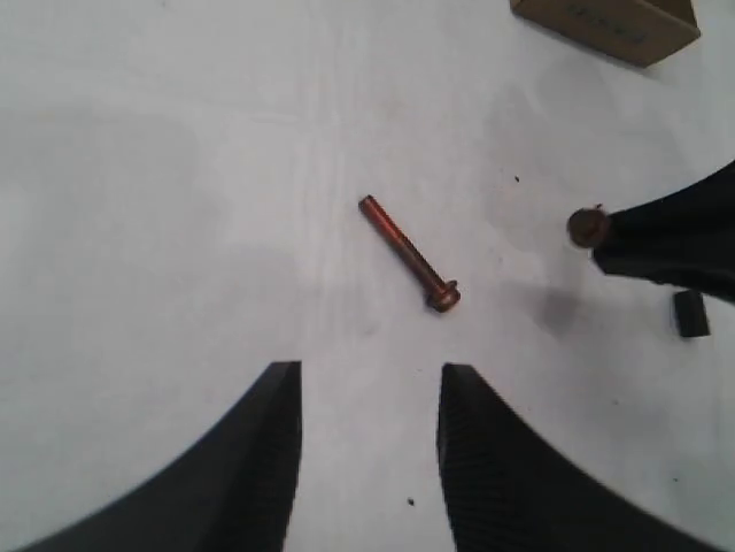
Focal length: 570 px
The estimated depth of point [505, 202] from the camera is 351 mm.
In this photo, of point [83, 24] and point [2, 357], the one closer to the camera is point [2, 357].
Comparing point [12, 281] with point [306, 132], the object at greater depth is point [306, 132].
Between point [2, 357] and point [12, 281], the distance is 28 mm.
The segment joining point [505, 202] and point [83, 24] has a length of 243 mm.
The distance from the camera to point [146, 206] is 243 mm.
